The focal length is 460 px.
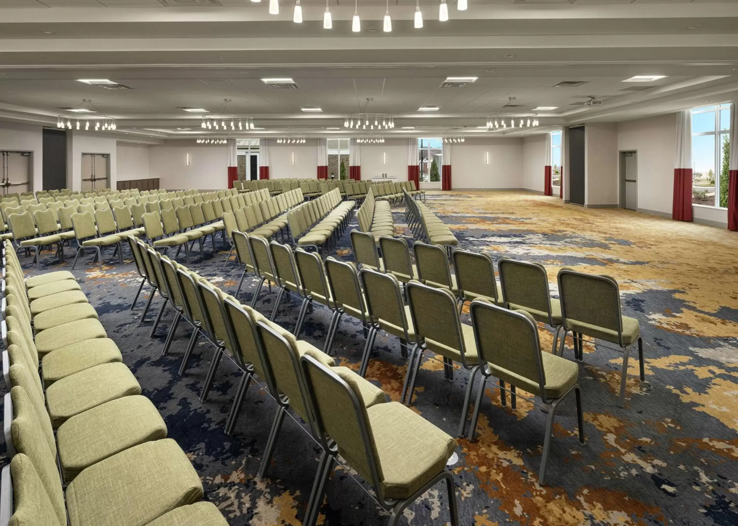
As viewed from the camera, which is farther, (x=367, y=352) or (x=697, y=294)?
(x=697, y=294)

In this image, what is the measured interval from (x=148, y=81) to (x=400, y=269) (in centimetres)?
801

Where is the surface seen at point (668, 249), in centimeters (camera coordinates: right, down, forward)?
(602, -26, 923)

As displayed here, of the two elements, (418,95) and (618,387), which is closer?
(618,387)

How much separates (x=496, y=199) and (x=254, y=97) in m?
14.1

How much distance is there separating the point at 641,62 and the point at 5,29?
997 centimetres

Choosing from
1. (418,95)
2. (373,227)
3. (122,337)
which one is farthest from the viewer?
(418,95)

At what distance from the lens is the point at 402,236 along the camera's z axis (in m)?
11.1

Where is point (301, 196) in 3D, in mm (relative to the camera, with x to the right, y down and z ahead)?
(-2356, -2330, 16125)

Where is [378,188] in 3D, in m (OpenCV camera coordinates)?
(0.43, -3.41, 20.92)

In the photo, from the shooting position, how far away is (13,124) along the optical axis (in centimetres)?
1664

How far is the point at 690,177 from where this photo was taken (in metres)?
13.8

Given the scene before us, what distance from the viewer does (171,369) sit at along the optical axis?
12.6 feet

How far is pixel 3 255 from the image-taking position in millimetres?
4676

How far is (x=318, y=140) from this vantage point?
28.4m

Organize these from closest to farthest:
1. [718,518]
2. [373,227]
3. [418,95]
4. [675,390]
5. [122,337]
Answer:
1. [718,518]
2. [675,390]
3. [122,337]
4. [373,227]
5. [418,95]

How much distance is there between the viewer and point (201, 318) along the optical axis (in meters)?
3.59

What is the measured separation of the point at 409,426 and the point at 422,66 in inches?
292

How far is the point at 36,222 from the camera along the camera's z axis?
335 inches

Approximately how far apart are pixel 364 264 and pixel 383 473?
4137 millimetres

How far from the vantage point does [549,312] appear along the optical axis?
3.54 metres

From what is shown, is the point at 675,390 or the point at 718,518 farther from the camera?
the point at 675,390

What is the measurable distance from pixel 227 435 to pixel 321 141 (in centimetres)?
2697
